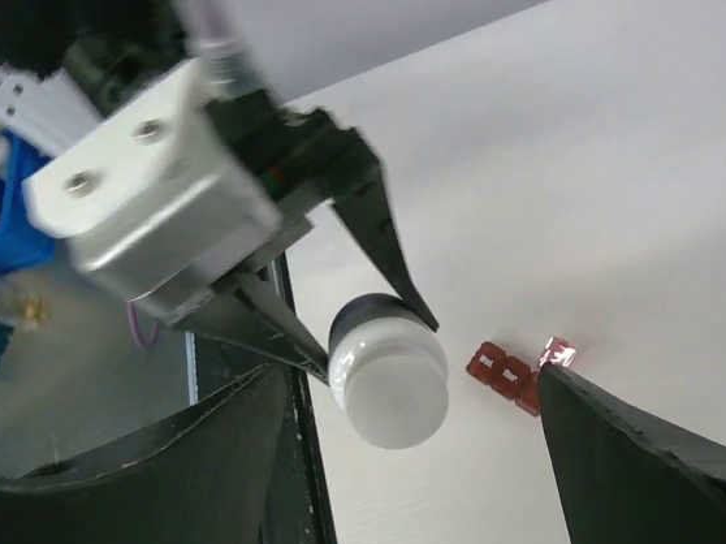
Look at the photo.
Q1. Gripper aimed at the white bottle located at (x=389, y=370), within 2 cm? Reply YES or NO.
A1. NO

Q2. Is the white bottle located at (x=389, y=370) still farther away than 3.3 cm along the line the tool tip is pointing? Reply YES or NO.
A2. NO

